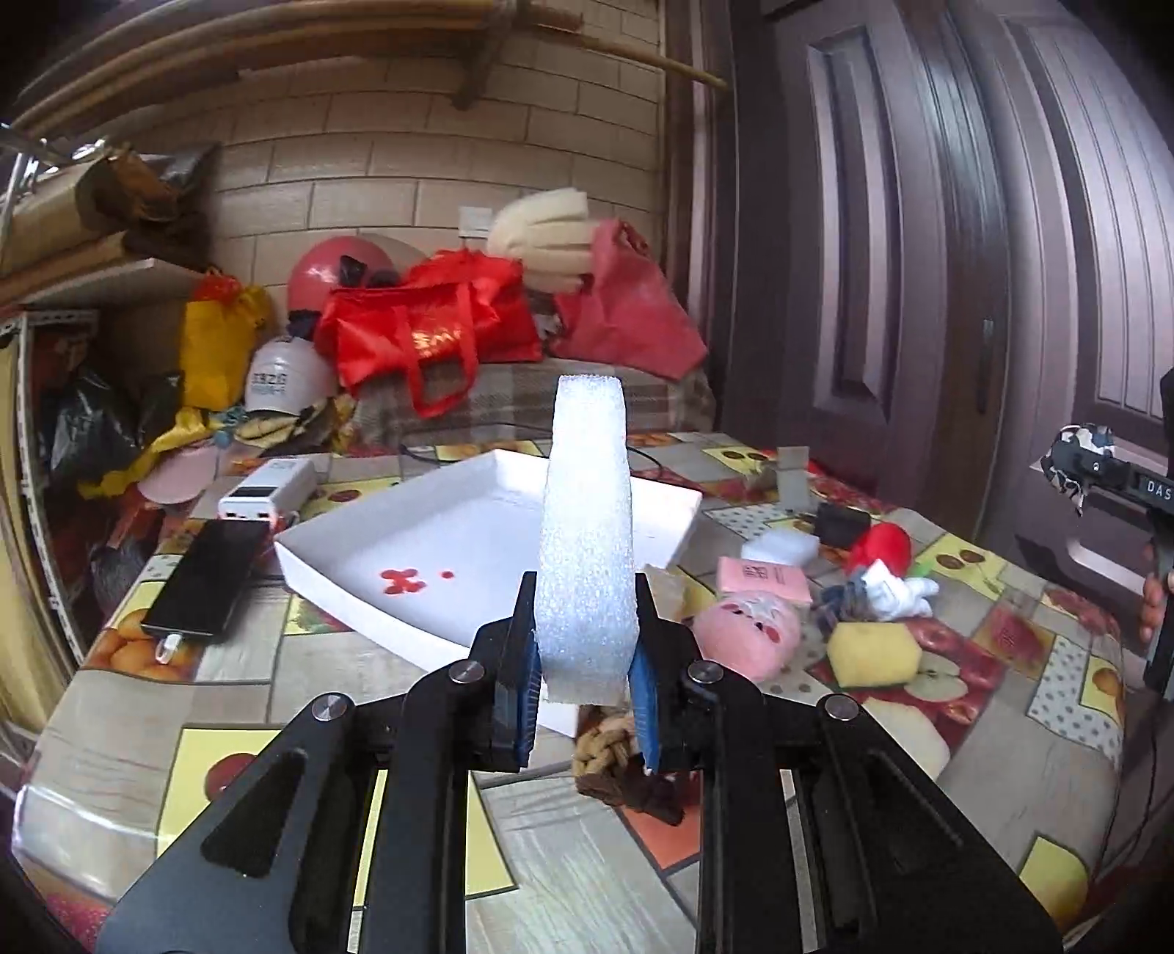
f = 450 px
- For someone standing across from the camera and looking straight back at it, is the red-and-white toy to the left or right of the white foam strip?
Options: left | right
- left
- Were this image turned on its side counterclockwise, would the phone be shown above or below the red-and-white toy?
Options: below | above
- below
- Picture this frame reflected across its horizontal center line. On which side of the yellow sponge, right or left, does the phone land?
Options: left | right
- left
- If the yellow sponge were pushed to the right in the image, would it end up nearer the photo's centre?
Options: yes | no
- no
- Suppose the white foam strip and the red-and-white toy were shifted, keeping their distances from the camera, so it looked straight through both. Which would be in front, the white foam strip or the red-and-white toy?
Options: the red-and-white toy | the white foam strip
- the white foam strip
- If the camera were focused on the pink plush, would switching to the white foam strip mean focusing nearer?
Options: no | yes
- yes
